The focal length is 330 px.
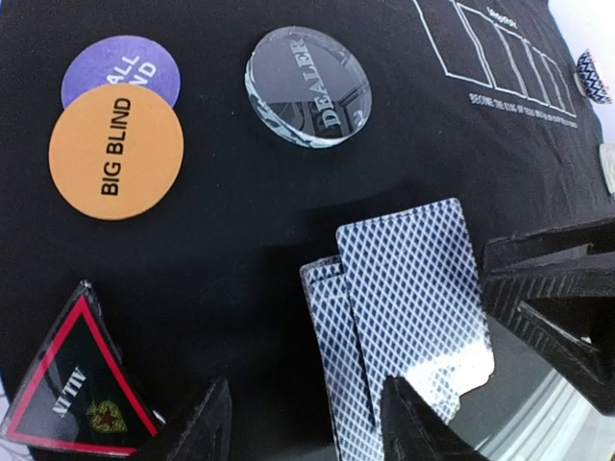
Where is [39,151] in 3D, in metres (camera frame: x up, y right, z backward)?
(0.027, -0.094, -0.088)

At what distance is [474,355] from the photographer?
0.407ft

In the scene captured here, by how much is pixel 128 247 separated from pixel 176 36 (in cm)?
9.0

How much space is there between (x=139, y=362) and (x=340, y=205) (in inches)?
3.97

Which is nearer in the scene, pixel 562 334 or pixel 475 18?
pixel 562 334

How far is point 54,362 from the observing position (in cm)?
7.4

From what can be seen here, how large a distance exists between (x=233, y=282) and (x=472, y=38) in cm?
28.2

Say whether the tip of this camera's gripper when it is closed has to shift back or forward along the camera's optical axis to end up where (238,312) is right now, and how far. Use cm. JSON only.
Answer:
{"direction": "forward", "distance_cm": 2.0}

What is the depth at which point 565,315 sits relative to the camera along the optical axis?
11.0cm

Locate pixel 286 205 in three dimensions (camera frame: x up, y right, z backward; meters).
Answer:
(0.008, -0.007, -0.128)

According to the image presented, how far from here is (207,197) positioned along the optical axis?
0.377 feet

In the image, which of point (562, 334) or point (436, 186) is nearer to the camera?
point (562, 334)

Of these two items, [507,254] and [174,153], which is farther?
[507,254]

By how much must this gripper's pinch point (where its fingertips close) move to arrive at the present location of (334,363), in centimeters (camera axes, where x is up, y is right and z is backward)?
(0.5, 1.0, -1.0)

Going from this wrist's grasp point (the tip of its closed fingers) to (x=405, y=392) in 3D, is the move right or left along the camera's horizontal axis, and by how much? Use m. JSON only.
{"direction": "right", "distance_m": 0.027}

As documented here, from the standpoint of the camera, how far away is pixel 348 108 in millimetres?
143

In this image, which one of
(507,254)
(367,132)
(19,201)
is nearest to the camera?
(19,201)

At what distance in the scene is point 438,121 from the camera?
0.182 meters

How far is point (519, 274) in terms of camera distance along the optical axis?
0.098m

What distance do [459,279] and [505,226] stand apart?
11.0 cm

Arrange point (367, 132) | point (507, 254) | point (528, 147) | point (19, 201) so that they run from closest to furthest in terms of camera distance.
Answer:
point (19, 201), point (507, 254), point (367, 132), point (528, 147)

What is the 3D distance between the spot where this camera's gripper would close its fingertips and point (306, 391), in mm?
30

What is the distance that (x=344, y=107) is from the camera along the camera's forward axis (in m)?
0.142

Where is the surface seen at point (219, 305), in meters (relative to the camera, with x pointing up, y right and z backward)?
(-0.028, -0.030, -0.111)

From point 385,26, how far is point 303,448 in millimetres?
233

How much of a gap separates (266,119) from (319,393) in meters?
0.114

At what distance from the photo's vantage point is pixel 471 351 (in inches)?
4.88
